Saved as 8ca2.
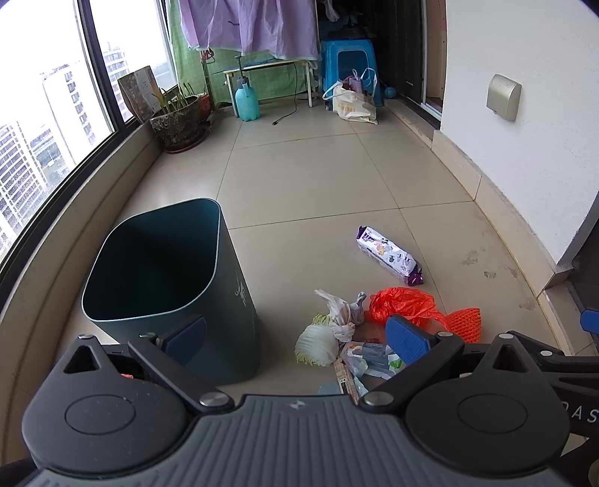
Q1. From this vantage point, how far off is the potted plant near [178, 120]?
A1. Depth: 1191 mm.

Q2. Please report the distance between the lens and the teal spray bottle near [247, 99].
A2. About 1389 mm from the camera.

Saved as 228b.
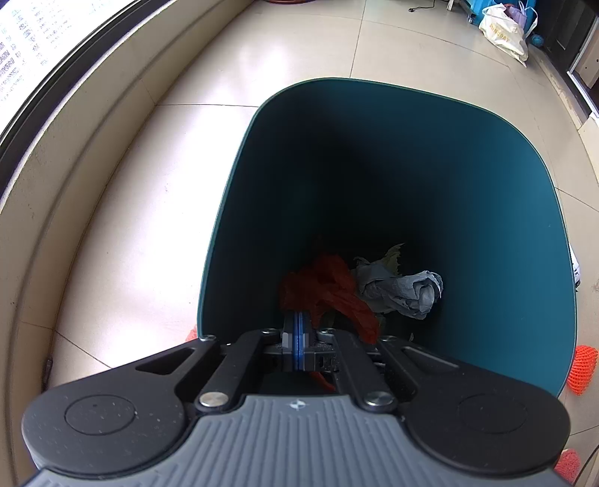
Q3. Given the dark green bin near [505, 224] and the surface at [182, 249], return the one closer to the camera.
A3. Should be the dark green bin near [505, 224].

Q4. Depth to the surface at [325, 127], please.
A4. Roughly 207 mm from the viewpoint.

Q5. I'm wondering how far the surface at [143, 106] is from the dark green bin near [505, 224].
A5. Around 742 mm, point to point.

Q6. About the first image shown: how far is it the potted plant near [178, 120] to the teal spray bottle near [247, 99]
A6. Somewhere around 417 mm.

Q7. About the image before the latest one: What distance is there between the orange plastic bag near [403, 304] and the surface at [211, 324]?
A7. Looks like 347 mm.

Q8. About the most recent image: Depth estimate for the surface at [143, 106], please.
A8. I'd say 539 mm.

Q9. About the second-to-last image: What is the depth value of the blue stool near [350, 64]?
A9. Roughly 1306 mm from the viewpoint.

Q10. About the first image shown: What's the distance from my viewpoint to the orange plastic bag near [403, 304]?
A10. Looks like 491 mm.

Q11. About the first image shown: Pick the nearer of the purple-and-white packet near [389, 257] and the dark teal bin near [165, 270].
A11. the dark teal bin

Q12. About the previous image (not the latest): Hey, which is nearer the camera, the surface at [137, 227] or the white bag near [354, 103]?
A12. The surface at [137, 227], by the look of it.

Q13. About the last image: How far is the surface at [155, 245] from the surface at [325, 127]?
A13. ~359 mm

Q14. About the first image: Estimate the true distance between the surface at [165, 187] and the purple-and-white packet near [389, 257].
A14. Roughly 920 mm in a straight line.

